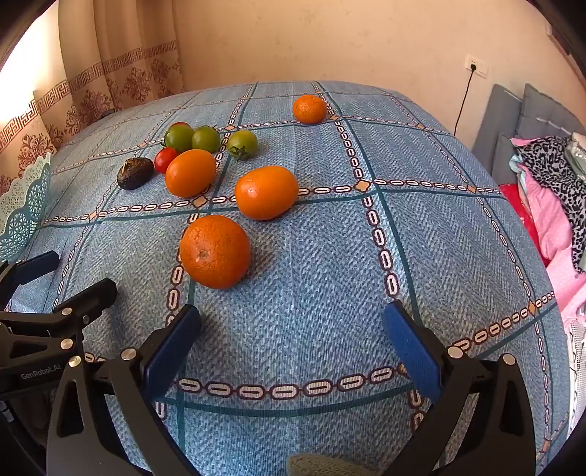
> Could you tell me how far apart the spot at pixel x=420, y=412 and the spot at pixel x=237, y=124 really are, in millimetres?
310
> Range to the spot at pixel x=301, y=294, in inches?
4.6
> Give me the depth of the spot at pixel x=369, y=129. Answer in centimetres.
22.5
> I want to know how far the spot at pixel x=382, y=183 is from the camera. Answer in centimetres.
16.3
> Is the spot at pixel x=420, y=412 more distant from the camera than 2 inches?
Yep.
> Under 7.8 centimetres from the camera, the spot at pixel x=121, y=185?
Nope.
